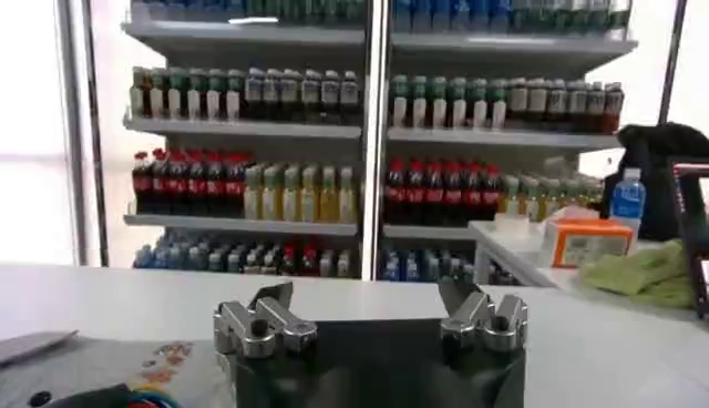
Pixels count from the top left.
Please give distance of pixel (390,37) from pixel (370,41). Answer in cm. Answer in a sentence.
The distance separating pixel (390,37) and pixel (370,41) is roughly 7.2 cm.
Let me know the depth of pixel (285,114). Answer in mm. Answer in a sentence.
Looking through the camera, pixel (285,114) is about 1390 mm away.
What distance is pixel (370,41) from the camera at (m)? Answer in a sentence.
The range from the camera to pixel (370,41) is 1.187 m.
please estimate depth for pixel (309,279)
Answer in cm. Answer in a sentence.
Pixel (309,279) lies at roughly 63.3 cm from the camera.
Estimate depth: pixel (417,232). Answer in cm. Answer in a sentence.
Along the camera's viewing axis, pixel (417,232) is 135.2 cm out.
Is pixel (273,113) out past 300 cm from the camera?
No.
